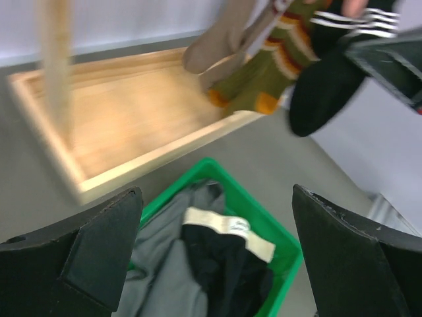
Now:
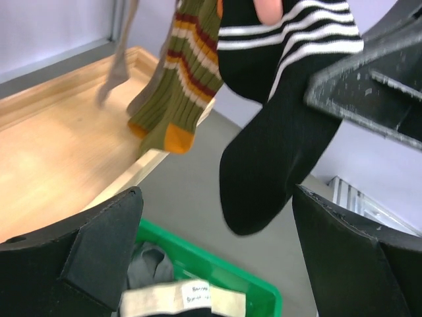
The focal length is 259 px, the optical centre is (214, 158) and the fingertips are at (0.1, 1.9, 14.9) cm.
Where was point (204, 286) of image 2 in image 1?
[247, 224]
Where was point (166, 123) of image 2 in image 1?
[256, 91]
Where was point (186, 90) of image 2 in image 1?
[281, 67]
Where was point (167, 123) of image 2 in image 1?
[258, 91]
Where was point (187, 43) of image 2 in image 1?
[288, 33]
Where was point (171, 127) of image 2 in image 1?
[261, 94]
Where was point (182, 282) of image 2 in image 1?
[230, 216]
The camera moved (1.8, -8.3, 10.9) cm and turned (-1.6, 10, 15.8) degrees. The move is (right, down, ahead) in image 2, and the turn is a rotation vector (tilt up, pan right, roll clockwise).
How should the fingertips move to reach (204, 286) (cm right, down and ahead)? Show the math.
In image 1: (247, 224)
Lens distortion: small
With the camera's turn undone = (247, 224) rotated by (1.6, -10, -15.8) degrees = (218, 211)
Parallax in y = 211 - 286 = -75 px
Pixels from centre = 211 - 158 = 53 px
Depth = (focal length * move down - pixels from centre * move ahead) / parallax = (259 * (-8.3) - 53 * 10.9) / (-75) = (-2149.7 - 577.7) / (-75) = -2727.4 / (-75) = 36.4 cm
Right of the camera = (x - centre x) * depth / focal length = (204 - 214) * 36.4 / 259 = -1.4 cm
Down from the camera = (y - centre y) * depth / focal length = (286 - 158) * 36.4 / 259 = 18.0 cm
Offset = (right, down, depth) - fingertips = (-1.4, 18.0, 36.4) - (0.1, 1.9, 14.9) = (-1.5, 16.1, 21.5) cm
Between the fingers? no
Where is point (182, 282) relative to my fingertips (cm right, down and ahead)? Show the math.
In image 1: (230, 216)
Lens distortion: small
With the camera's turn undone = (230, 216) rotated by (1.6, -10, -15.8) degrees = (199, 208)
Parallax in y = 208 - 282 = -74 px
Pixels from centre = 208 - 158 = 50 px
Depth = (focal length * move down - pixels from centre * move ahead) / parallax = (259 * (-8.3) - 50 * 10.9) / (-74) = (-2149.7 - 545) / (-74) = -2694.7 / (-74) = 36.4 cm
Right of the camera ~ -4.6 cm
Down from the camera ~ 17.6 cm
Offset = (right, down, depth) - fingertips = (-4.6, 17.6, 36.4) - (0.1, 1.9, 14.9) = (-4.7, 15.7, 21.5) cm
Between the fingers? no
